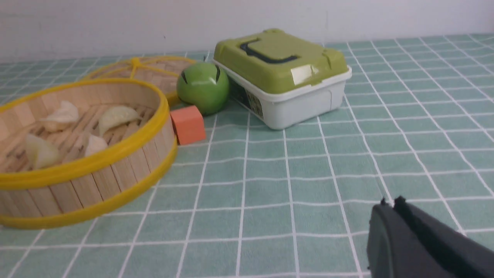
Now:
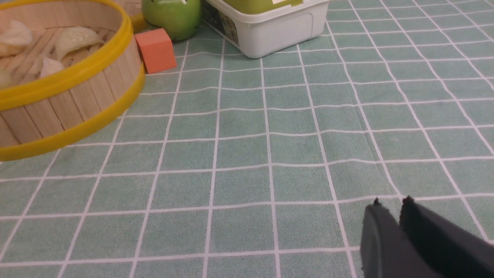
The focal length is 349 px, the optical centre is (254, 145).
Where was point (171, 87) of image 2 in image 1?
[201, 157]
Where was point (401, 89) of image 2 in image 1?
[420, 159]
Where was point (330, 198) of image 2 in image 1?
[354, 270]
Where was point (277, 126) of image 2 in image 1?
[300, 195]
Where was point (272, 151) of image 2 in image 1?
[296, 221]
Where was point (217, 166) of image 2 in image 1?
[243, 235]
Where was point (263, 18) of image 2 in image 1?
[286, 97]
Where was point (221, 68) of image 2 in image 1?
[247, 139]
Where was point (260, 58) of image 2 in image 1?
[283, 130]
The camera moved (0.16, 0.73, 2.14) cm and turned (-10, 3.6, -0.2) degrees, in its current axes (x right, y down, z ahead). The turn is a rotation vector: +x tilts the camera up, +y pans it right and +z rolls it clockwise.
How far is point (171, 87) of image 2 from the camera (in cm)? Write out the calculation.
Match in image 1: (201, 157)
Lens distortion: small
Corrected for the turn = (201, 157) rotated by (10, -3.6, 0.2) degrees = (178, 95)
Shift in y = 95 − 87 = 8 px, too small to triangulate
Depth by eye ≈ 38.9 cm
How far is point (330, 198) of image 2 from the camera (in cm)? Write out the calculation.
Match in image 1: (354, 270)
Lens distortion: small
Corrected for the turn = (354, 270) rotated by (10, -3.6, 0.2) degrees = (326, 204)
Shift in y = 204 − 198 = 6 px, too small to triangulate
Depth by eye ≈ 26.6 cm
